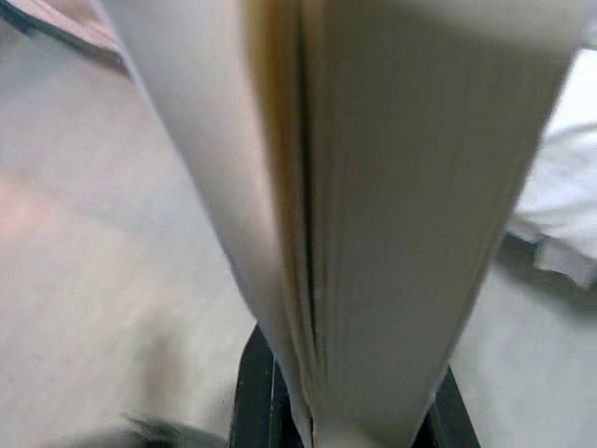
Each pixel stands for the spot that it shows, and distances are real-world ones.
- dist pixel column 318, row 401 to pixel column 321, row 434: 11mm
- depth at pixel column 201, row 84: 61mm
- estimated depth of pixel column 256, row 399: 66mm
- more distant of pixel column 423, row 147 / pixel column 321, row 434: Pixel column 321, row 434
